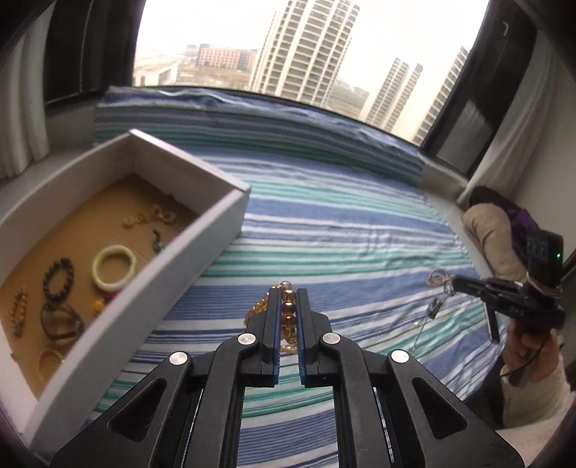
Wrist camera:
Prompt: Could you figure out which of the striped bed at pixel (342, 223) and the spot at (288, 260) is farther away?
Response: the striped bed at pixel (342, 223)

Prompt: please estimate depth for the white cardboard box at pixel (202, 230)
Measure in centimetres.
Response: approximately 24.2 centimetres

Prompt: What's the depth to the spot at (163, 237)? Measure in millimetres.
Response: approximately 321 millimetres

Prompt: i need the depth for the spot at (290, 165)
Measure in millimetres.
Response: approximately 589 millimetres

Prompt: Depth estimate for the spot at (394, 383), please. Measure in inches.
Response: approximately 2.0 inches

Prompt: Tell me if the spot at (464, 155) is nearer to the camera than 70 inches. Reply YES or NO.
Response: YES

